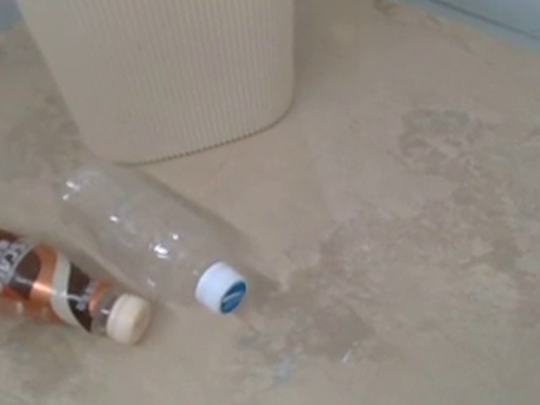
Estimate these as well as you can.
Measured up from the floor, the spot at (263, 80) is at 5.7 centimeters.
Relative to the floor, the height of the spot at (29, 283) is 4.8 centimeters.
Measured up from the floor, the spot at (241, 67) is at 8.0 centimeters.
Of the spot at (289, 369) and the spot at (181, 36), the spot at (181, 36) is higher.
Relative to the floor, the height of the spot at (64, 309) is 3.3 centimeters.
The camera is 40.3 centimeters above the floor.
